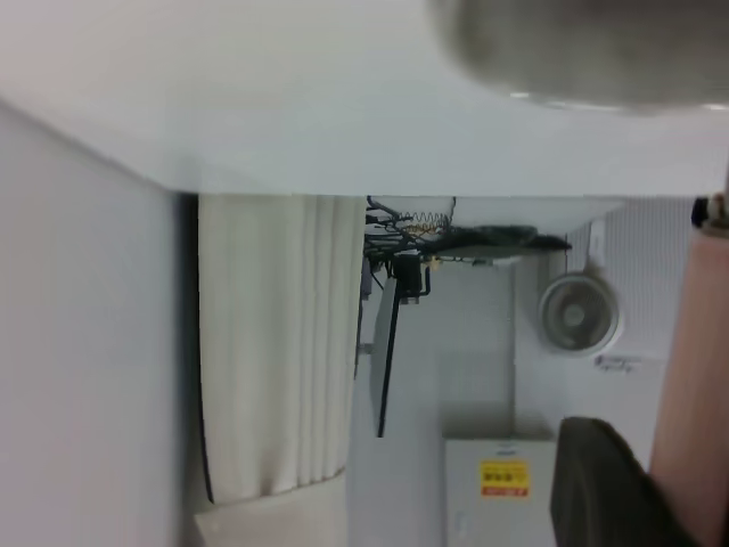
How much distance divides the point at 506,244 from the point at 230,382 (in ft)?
3.522

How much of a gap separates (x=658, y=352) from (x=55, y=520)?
2584mm

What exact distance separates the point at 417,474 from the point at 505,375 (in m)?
0.600

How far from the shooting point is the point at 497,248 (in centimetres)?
176.8

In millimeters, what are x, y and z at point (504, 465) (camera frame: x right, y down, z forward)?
(637, 816, 3052)

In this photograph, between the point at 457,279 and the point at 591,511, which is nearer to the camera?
the point at 591,511

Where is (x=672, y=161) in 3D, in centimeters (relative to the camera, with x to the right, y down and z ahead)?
(24.4, -9.2, 54.4)

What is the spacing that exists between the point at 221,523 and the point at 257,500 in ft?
0.160

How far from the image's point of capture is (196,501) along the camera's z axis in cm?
83.8

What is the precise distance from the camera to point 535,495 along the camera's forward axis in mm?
3028

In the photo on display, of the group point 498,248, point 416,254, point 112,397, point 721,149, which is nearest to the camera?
point 721,149

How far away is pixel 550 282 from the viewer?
251.0 centimetres

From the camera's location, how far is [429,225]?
1582 millimetres

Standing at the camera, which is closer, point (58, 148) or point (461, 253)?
point (58, 148)

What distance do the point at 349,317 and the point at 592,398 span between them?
2.486m

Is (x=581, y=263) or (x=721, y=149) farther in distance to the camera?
(x=581, y=263)

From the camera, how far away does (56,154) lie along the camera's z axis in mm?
528

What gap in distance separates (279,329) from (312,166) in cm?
22.7

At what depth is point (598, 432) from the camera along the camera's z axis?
116mm

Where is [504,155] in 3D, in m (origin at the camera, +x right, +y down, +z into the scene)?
(0.112, -0.096, 0.536)

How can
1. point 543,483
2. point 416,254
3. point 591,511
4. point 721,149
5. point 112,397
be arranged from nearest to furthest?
point 591,511
point 721,149
point 112,397
point 416,254
point 543,483

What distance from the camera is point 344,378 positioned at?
832 millimetres

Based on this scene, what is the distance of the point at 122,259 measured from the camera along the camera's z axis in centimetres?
64.6
